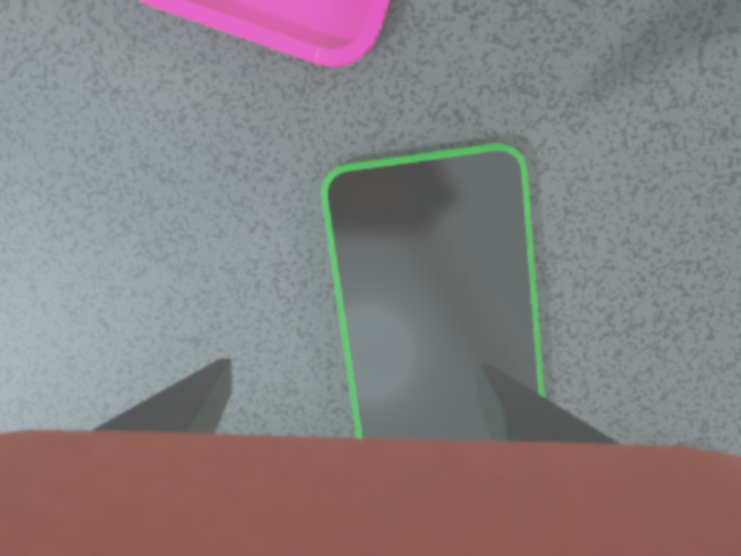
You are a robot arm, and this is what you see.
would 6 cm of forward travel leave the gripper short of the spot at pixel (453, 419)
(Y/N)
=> Y
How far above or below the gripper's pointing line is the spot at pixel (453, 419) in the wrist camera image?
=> 6.0 cm down
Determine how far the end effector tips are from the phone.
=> Approx. 11.5 cm
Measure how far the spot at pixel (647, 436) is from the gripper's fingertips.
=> Approx. 17.7 cm
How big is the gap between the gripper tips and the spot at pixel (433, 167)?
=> Approx. 11.8 cm
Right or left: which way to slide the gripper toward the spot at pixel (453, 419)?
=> Right
